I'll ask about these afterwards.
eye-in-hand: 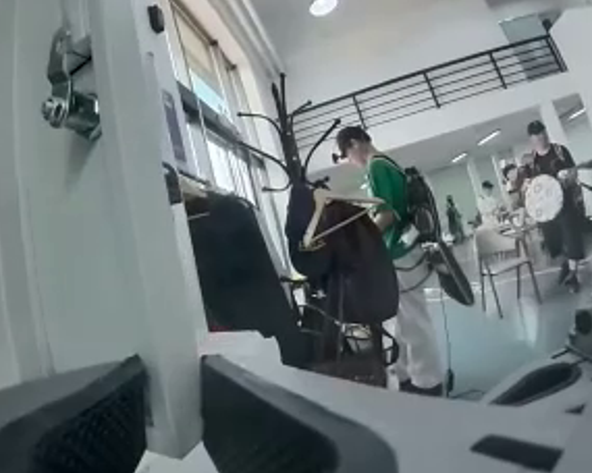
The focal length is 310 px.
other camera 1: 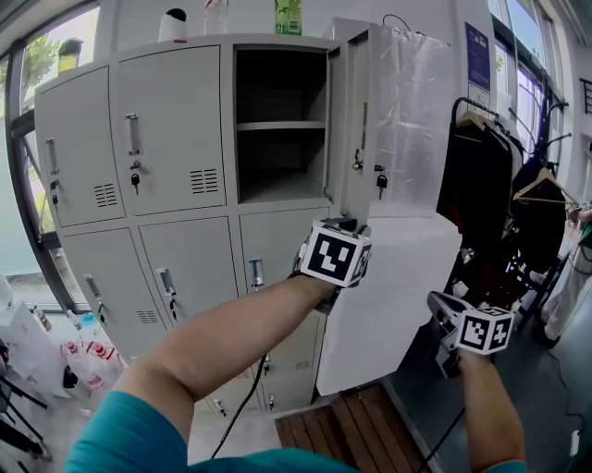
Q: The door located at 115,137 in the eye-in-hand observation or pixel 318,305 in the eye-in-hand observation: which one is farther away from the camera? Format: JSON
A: {"answer": "pixel 318,305 in the eye-in-hand observation"}
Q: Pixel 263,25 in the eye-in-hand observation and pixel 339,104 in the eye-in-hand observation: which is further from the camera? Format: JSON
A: {"answer": "pixel 339,104 in the eye-in-hand observation"}
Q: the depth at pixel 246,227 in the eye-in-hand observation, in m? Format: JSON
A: {"answer_m": 1.13}
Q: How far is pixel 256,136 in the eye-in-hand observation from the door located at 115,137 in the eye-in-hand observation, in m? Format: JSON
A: {"answer_m": 5.26}
